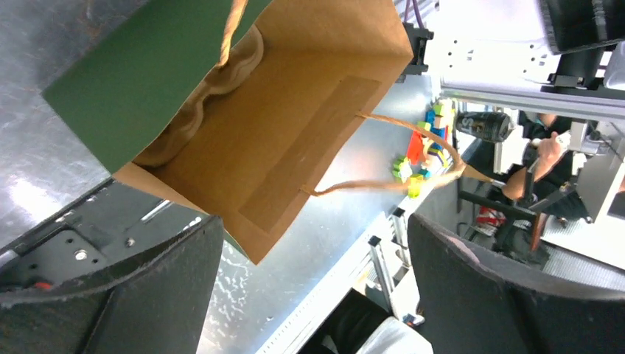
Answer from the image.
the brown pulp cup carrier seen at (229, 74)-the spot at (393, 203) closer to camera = the brown pulp cup carrier seen at (229, 74)
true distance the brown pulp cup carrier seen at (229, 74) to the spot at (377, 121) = 16 inches
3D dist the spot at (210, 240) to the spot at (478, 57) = 19 inches
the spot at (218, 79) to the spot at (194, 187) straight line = 5 inches
